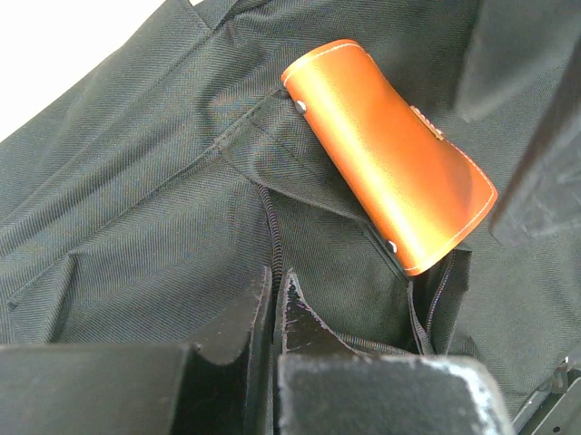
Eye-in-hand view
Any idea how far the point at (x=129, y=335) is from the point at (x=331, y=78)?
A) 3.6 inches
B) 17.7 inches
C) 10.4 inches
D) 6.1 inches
D
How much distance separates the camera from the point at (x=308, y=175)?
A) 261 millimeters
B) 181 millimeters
B
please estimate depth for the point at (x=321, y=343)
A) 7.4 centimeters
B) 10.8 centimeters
A
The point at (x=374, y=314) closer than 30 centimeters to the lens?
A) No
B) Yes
B
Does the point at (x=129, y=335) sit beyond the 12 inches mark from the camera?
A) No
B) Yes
A
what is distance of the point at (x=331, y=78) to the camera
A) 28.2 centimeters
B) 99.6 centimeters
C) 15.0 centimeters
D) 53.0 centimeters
C
